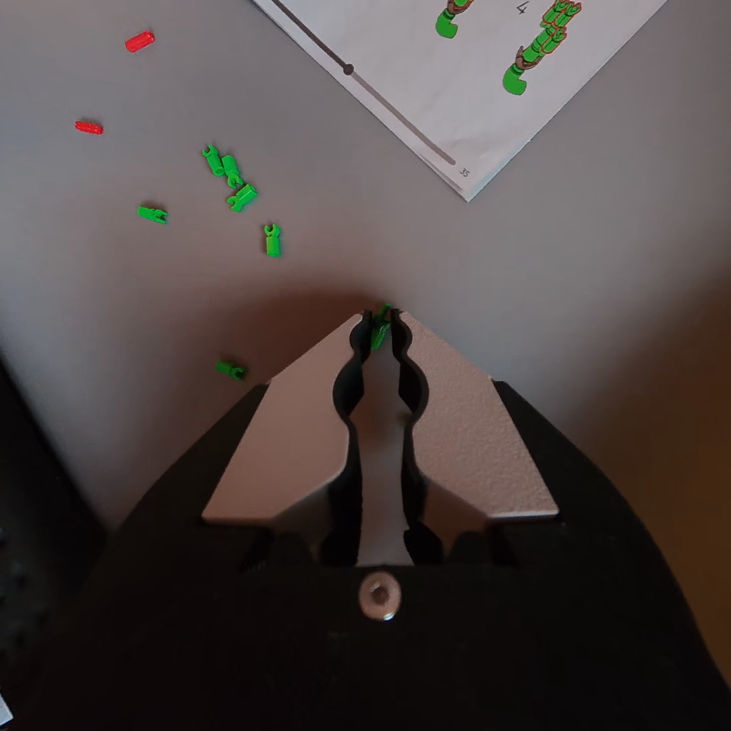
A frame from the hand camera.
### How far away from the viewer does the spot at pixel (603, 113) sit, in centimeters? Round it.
12

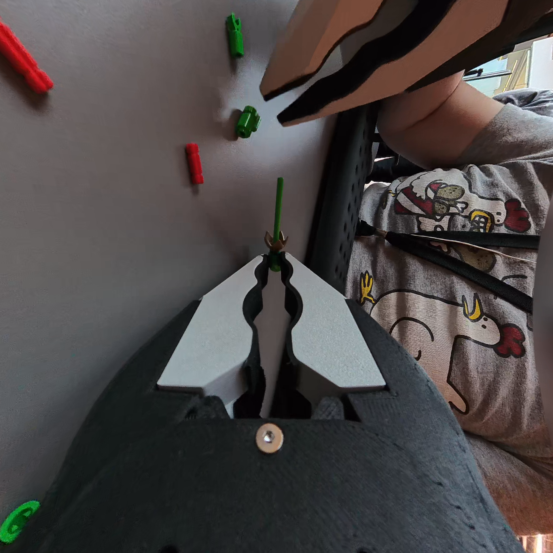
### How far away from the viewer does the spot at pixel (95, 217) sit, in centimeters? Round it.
7

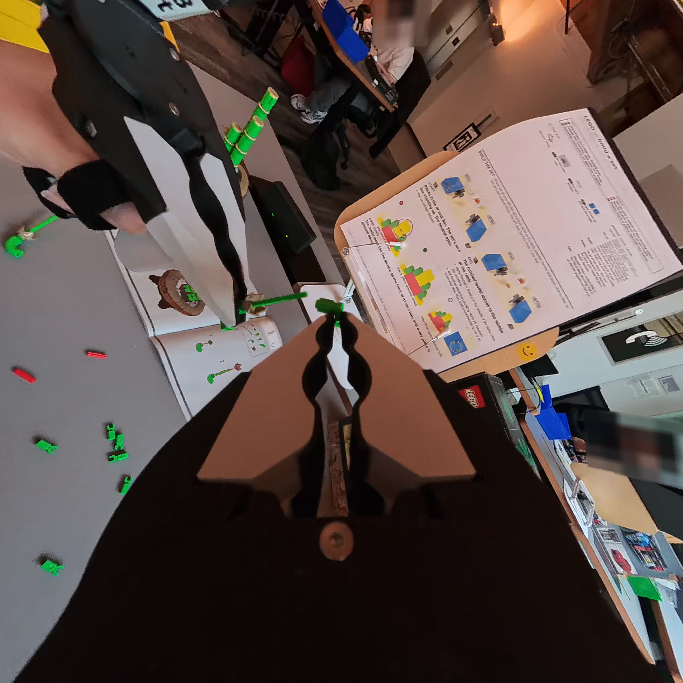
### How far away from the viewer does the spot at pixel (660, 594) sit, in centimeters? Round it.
149

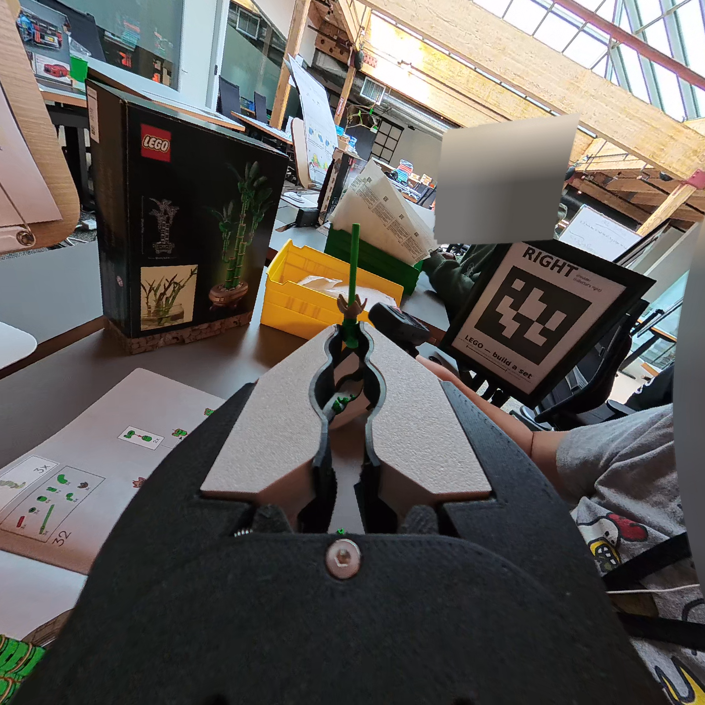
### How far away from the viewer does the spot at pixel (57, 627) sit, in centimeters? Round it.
18

